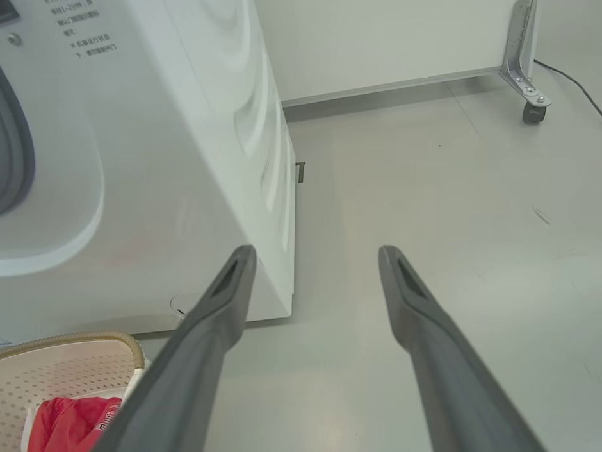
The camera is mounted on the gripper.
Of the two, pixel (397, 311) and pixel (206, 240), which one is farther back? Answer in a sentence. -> Pixel (206, 240) lies farther out.
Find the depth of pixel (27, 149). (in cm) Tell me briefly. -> Somewhere near 26.7 cm.
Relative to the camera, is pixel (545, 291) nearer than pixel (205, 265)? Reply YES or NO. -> NO
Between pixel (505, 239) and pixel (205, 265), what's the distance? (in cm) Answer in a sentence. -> It's about 48.1 cm.
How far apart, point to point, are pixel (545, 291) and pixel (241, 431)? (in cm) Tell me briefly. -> Somewhere around 47.7 cm.
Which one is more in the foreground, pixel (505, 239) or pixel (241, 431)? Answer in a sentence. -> The nearer one is pixel (241, 431).
